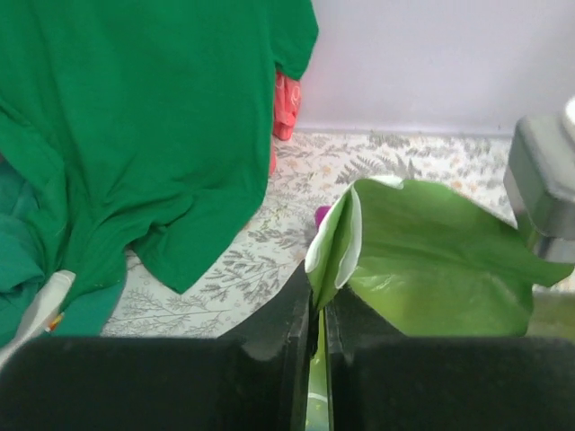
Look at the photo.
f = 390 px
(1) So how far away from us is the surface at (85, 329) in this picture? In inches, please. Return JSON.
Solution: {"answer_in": 16.8}
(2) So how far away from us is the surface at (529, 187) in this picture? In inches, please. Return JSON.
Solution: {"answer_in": 3.8}
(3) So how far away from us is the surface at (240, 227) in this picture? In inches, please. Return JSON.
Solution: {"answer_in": 21.8}
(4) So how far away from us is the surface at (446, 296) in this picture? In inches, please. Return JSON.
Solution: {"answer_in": 6.8}
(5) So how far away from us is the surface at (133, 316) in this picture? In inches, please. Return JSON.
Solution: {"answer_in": 18.3}
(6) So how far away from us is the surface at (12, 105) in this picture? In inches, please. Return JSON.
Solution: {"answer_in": 17.9}
